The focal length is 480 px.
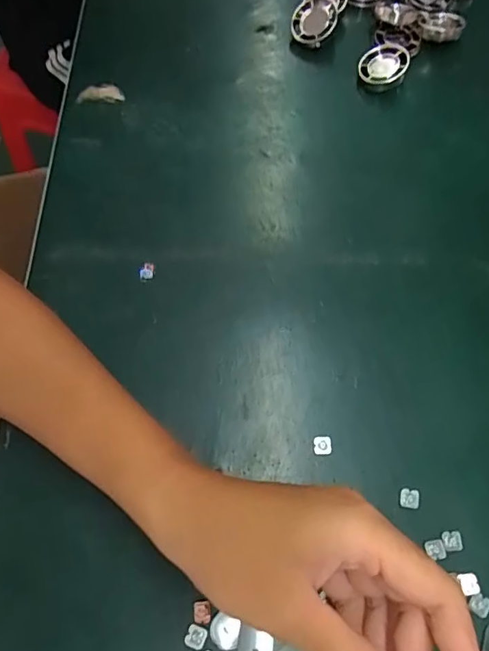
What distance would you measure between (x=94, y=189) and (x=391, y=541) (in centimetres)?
31.1

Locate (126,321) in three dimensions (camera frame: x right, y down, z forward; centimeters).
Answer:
(-7.8, -0.2, 31.8)

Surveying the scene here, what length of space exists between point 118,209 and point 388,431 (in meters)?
0.242

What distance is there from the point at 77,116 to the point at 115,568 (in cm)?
33.5

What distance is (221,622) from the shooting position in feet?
0.782

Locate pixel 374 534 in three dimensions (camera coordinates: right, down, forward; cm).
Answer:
(5.0, 8.0, 17.8)

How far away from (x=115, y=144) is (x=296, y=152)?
0.462 ft

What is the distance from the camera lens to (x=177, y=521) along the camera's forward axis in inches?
7.66

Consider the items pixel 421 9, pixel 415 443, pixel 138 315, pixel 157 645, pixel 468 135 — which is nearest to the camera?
pixel 157 645

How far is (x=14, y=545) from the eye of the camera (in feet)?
0.830

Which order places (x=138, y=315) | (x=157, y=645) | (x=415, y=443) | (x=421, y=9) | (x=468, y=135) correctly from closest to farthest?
(x=157, y=645), (x=415, y=443), (x=138, y=315), (x=468, y=135), (x=421, y=9)

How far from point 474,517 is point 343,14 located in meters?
0.422

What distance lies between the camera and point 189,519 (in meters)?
0.194

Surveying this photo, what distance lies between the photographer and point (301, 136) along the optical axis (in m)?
0.395

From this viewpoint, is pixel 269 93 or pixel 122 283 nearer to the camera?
pixel 122 283

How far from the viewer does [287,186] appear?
14.64 inches

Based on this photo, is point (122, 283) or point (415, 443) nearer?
point (415, 443)

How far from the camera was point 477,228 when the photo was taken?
0.347 meters

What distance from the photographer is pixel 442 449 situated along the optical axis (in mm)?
281

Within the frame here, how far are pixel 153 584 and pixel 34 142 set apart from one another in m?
0.859

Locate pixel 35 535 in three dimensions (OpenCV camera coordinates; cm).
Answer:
(-11.4, 11.5, 25.4)

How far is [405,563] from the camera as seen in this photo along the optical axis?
175 millimetres

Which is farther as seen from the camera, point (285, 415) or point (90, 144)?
point (90, 144)
